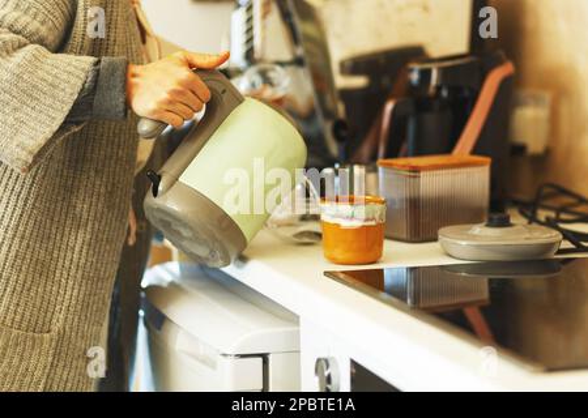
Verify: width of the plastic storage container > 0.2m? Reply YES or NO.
NO

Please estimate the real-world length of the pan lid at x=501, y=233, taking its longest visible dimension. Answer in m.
Roughly 0.16m

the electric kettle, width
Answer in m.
Roughly 0.21m

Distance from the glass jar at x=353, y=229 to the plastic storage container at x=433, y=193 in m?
Roughly 0.24m

